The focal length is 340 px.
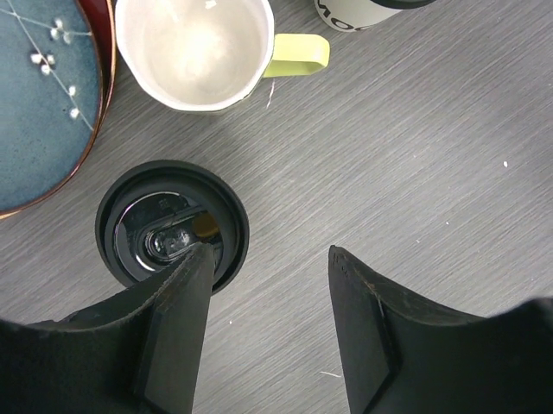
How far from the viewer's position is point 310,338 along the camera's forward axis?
1.153ft

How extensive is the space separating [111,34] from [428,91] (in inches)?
10.64

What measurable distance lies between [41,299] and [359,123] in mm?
337

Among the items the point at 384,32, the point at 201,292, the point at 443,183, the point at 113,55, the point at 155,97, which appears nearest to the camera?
the point at 201,292

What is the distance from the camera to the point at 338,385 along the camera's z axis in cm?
36.8

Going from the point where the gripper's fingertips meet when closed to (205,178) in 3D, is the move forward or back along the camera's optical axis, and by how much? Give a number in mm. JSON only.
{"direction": "forward", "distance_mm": 45}

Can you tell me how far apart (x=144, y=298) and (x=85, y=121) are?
22.2 centimetres

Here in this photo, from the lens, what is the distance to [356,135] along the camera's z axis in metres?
0.311

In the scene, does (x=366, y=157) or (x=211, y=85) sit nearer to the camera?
(x=211, y=85)

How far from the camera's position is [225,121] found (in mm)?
296

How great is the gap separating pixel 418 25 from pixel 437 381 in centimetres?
32.1

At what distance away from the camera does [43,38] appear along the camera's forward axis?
0.252m

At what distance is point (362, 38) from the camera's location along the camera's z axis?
0.293 meters

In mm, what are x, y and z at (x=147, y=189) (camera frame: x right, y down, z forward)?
(-69, -10, 180)

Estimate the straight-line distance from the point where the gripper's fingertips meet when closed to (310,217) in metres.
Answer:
0.178

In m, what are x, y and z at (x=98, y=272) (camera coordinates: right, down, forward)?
(-0.166, 0.060, 0.313)

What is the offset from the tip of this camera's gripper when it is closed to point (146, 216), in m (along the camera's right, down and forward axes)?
(-0.068, -0.014, 0.035)

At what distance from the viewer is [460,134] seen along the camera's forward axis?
321 mm

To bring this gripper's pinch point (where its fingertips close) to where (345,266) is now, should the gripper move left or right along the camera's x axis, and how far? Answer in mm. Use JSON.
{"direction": "right", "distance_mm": 26}

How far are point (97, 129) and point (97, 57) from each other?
5.1 cm

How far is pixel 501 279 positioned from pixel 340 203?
0.202 meters

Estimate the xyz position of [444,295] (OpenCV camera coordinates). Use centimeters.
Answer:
(17.7, 9.2, 35.7)

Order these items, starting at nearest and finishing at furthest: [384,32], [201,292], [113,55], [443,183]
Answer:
[201,292] → [113,55] → [384,32] → [443,183]

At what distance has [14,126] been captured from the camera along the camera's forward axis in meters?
0.264

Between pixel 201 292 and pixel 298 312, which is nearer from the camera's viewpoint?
pixel 201 292

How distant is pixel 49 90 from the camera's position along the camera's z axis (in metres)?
0.260
